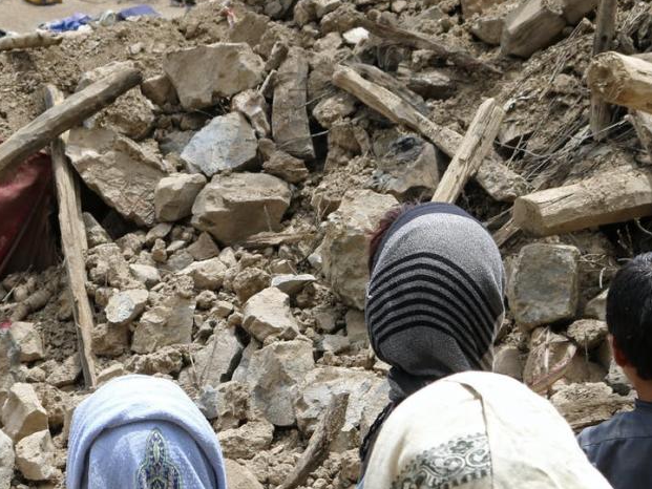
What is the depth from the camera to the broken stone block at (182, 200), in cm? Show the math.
Opposite edges: (154, 188), (203, 187)
Actual size across the line of sight ≈ 27.6 cm
Size in pixels = √((203 - 154)² + (188 - 187)²) = 49 px
Focal length ≈ 1240 px
Distance from the camera = focal length · actual size / size in pixels = 1240 · 27.6 / 49 = 698.4 cm
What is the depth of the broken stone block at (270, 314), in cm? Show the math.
Opposite edges: (241, 324), (298, 325)
Actual size across the line of sight ≈ 27.4 cm
Size in pixels = √((298 - 241)² + (325 - 324)²) = 57 px
Distance from the camera = focal length · actual size / size in pixels = 1240 · 27.4 / 57 = 596.1 cm
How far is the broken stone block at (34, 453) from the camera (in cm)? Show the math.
Opposite edges: (39, 430), (39, 482)
Actual size across the line of sight ≈ 24.1 cm
Size in pixels = 482 - 430 = 52 px
Distance from the camera = focal length · actual size / size in pixels = 1240 · 24.1 / 52 = 574.7 cm
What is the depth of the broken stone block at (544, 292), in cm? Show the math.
Opposite edges: (544, 242), (544, 326)
Actual size across the line of sight ≈ 33.7 cm
Size in pixels = 326 - 242 = 84 px
Distance from the camera = focal length · actual size / size in pixels = 1240 · 33.7 / 84 = 497.5 cm
